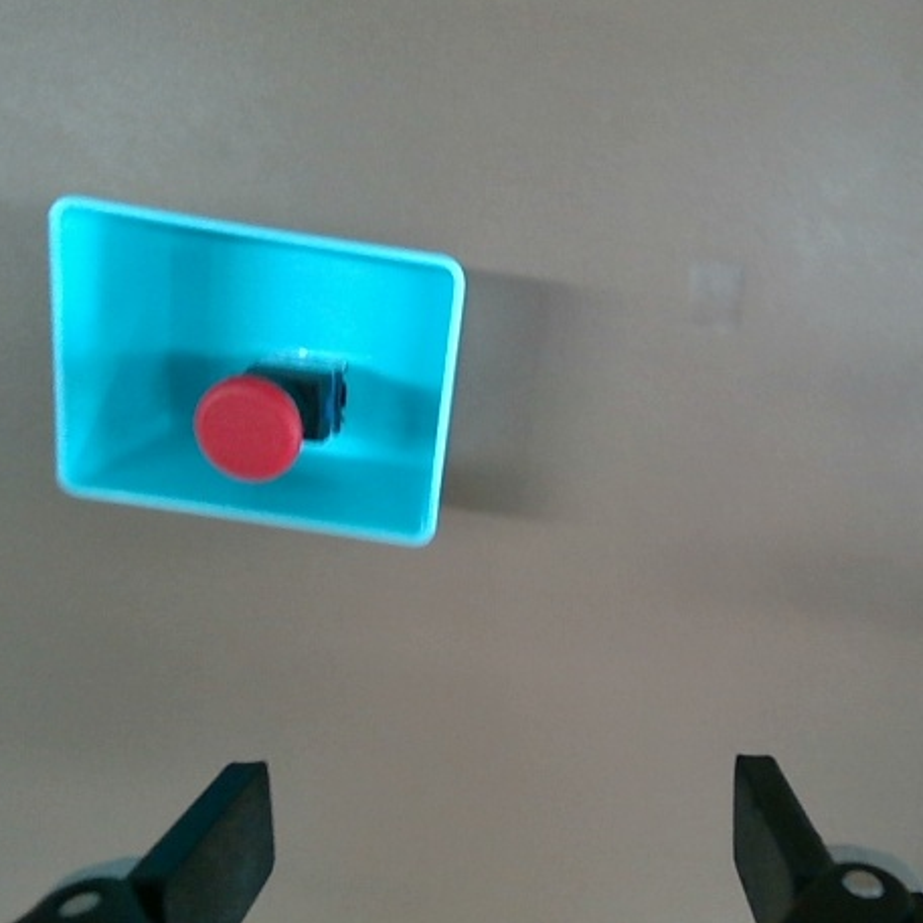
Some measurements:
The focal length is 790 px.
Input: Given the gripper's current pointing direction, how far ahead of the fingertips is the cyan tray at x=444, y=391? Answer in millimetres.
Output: 130
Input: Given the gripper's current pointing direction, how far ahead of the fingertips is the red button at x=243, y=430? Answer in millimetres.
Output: 124
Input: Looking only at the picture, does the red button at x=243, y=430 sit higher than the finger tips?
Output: yes
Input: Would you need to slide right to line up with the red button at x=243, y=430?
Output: no
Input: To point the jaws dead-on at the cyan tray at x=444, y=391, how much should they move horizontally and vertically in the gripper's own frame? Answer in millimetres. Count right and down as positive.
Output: [-31, -84]
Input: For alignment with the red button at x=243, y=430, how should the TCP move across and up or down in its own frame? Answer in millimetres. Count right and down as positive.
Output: [-103, -70]
